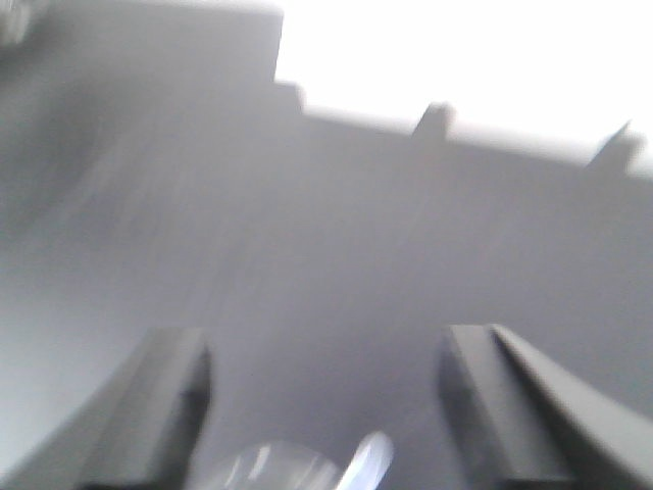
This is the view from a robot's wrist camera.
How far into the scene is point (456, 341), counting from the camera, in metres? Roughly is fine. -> 0.11 m.
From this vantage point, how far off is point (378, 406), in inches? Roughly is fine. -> 13 in.
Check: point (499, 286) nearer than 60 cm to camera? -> Yes.
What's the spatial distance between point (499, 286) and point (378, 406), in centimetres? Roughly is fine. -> 13 cm.
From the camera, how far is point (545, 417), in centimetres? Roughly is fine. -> 8 cm.
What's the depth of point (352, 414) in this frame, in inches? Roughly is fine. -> 13 in.
